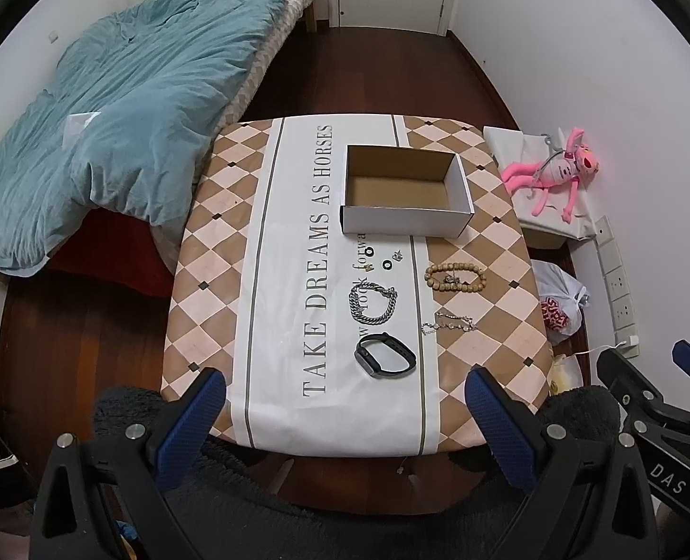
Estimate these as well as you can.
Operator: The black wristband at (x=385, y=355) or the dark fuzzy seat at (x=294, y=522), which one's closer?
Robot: the dark fuzzy seat
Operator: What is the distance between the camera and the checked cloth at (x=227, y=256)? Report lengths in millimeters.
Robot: 412 mm
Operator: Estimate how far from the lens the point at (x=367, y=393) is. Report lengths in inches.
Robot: 13.5 in
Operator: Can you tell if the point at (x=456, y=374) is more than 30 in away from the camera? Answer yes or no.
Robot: no
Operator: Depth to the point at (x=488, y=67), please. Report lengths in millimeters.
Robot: 1221 mm
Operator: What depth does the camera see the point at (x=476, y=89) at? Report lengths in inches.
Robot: 51.8 in
